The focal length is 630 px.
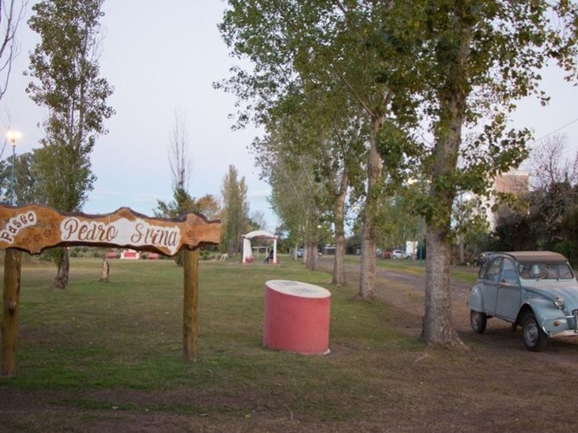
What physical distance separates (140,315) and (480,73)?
32.5 feet

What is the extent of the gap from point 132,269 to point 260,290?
801 inches

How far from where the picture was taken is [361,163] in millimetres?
27243

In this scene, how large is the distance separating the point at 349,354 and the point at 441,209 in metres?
3.05

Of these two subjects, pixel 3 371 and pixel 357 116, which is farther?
pixel 357 116

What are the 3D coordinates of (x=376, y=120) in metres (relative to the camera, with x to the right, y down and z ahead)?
(2.85, -3.12, 20.62)

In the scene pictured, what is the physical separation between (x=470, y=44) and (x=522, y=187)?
3415 cm

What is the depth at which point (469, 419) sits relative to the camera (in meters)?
6.89

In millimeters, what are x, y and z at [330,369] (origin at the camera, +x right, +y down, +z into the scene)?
(618, 2271, 9415)

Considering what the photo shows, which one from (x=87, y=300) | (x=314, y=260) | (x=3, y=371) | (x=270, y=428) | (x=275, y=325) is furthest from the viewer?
(x=314, y=260)

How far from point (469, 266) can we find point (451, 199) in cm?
4780

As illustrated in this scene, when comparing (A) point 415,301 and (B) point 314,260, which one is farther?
(B) point 314,260

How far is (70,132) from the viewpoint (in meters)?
24.9

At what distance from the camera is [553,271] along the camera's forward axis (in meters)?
13.3

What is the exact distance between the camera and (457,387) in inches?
338

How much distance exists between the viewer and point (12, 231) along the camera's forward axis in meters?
8.33

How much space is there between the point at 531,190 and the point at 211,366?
128 feet

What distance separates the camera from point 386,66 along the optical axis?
12663 mm

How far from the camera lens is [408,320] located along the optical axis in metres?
17.8

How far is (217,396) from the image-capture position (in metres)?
7.54

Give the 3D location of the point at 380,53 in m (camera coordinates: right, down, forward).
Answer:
(1.86, -3.31, 12.84)

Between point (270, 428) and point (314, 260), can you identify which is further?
point (314, 260)

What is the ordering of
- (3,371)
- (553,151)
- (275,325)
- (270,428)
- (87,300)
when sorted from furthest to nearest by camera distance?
(553,151)
(87,300)
(275,325)
(3,371)
(270,428)
